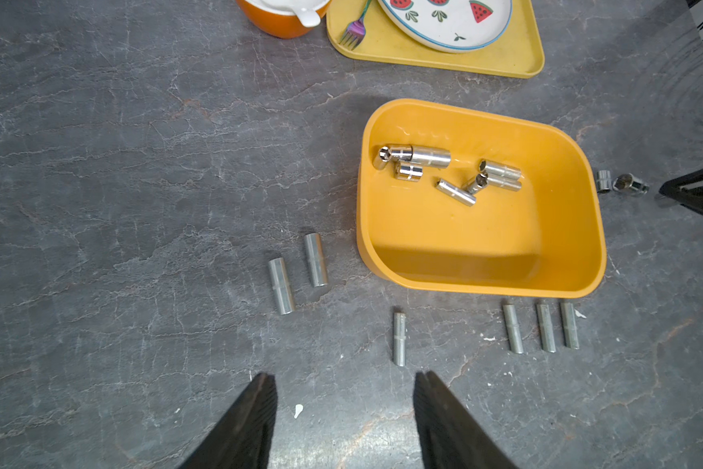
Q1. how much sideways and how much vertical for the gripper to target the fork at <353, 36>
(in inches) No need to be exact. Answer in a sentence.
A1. The offset is 0 in right and 5 in up.

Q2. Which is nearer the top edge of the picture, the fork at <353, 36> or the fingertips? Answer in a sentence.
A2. The fork at <353, 36> is closer to the top edge than the fingertips.

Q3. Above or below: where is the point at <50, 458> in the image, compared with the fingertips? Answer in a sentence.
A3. The point at <50, 458> appears below the fingertips in the image.

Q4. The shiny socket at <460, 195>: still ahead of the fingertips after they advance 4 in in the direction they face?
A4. Yes.

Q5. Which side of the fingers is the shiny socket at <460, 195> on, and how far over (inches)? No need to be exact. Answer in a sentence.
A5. My estimate is 5 in right.

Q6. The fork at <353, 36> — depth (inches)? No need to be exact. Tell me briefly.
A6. Approximately 13 in.

